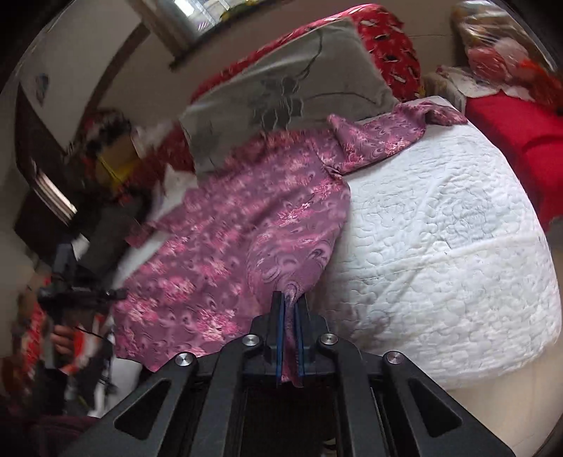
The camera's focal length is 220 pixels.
How distant is the garment @ (246, 225) from the bed @ (439, 239)?
A. 309 mm
B. 147 mm
Answer: A.
Can you see whether the bed @ (439, 239) or the garment @ (246, 225) is farther from the camera?
A. the garment
B. the bed
Answer: A.
Verify: the grey flowered pillow @ (291, 88) has smaller depth from the camera than point (395, 143).
A. Yes
B. No
Answer: B.
Quick check: how far is point (204, 373) from the grey flowered pillow @ (291, 88)?
A. 331 mm
B. 578 mm
Answer: B.
